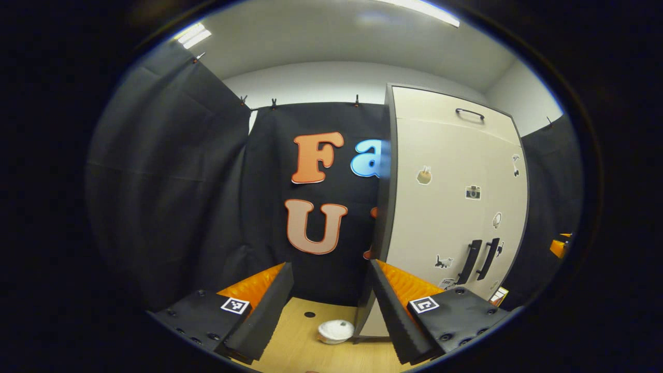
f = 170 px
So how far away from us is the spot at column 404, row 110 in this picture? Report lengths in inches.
The depth is 15.3 in.
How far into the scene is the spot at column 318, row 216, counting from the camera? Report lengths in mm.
Somewhere near 815 mm.
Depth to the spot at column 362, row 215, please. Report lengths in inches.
Somewhere near 30.9 in.
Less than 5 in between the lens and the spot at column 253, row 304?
Yep.
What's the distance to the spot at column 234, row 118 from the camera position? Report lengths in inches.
Looks like 30.2 in.
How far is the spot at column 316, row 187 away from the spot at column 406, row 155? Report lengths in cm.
Roughly 53.4 cm in a straight line.
